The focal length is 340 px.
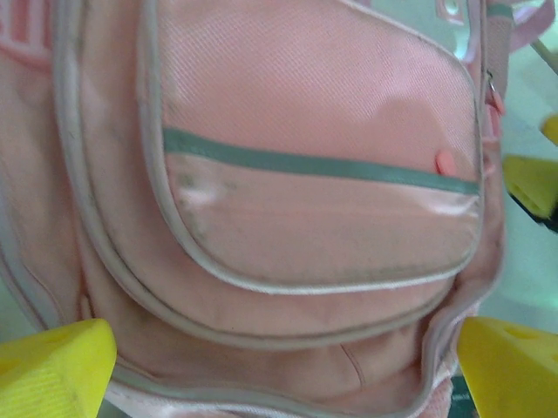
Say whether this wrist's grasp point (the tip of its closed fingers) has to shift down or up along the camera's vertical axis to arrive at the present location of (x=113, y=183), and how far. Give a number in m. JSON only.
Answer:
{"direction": "up", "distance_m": 0.045}

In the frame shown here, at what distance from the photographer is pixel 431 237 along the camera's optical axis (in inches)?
7.58

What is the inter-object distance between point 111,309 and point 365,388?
132mm

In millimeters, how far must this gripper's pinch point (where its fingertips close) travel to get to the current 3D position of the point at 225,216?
57

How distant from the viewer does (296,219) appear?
15.2 centimetres

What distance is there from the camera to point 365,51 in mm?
179

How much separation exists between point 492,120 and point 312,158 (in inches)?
7.69

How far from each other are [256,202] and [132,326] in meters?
0.07

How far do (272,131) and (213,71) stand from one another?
0.117 ft

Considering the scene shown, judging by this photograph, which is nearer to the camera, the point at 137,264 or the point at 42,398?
the point at 42,398

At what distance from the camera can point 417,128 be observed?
19.6 cm

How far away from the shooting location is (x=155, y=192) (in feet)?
0.41

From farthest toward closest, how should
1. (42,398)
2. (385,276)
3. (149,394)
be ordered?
(385,276) → (149,394) → (42,398)

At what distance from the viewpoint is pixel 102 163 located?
13.0 cm

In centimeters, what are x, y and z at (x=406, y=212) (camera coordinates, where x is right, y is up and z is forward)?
(6.9, -0.2, 18.6)

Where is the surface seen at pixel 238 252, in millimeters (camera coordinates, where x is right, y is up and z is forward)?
(-16, -17, 135)

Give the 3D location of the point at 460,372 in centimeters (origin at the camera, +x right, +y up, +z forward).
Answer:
(16.0, -14.4, 29.9)

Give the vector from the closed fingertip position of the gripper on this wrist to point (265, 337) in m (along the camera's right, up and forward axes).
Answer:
(-0.008, -0.023, 0.060)

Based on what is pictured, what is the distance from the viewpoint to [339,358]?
0.17 m

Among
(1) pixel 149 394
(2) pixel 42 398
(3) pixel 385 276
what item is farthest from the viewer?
(3) pixel 385 276

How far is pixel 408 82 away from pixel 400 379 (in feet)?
0.55

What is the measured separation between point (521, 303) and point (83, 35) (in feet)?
1.58

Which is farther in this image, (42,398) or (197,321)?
(197,321)

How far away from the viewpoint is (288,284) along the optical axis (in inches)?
5.66

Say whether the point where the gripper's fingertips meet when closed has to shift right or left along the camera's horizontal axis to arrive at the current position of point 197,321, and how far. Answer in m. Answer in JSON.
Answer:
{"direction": "left", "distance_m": 0.035}

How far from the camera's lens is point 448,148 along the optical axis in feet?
0.69
